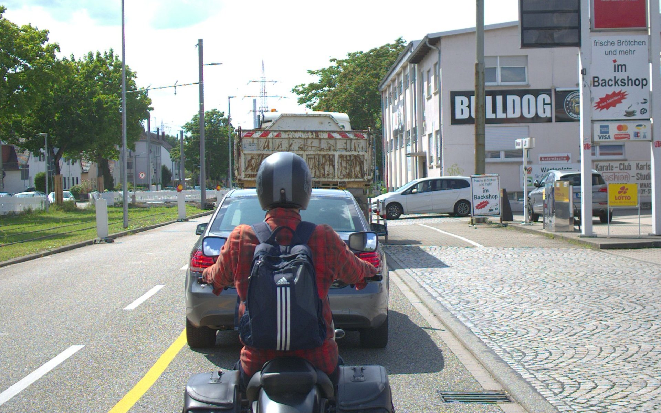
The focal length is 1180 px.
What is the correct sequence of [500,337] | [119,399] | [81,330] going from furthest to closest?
[81,330]
[500,337]
[119,399]

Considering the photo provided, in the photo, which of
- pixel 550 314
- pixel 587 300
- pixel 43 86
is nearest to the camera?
pixel 550 314

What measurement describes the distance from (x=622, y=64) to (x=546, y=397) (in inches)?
724

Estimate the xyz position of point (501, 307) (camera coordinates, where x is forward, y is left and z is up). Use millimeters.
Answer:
(14042, -2055, -1241)

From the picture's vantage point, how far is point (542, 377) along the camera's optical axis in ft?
29.8

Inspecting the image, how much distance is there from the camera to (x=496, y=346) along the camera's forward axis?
35.8 feet

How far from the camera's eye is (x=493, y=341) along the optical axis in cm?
1117

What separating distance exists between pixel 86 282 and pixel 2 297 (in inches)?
76.2

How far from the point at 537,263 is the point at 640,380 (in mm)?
11233

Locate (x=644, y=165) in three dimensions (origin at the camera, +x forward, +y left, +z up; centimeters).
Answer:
(4966, -1332, 154)

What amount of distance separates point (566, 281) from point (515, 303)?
8.38ft

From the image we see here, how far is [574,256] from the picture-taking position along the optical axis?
21596 millimetres

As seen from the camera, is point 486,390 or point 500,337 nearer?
point 486,390

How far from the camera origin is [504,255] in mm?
22328

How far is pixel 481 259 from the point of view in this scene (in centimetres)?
2176

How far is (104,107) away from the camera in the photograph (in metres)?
74.0

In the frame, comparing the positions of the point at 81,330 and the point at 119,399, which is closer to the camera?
the point at 119,399

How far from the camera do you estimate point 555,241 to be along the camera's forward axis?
25720mm

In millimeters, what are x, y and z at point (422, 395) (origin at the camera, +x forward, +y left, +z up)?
(8599, -686, -1401)

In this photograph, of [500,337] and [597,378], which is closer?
[597,378]

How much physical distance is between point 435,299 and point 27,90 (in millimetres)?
47629

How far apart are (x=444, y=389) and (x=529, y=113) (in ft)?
137

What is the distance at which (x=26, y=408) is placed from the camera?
8117 mm
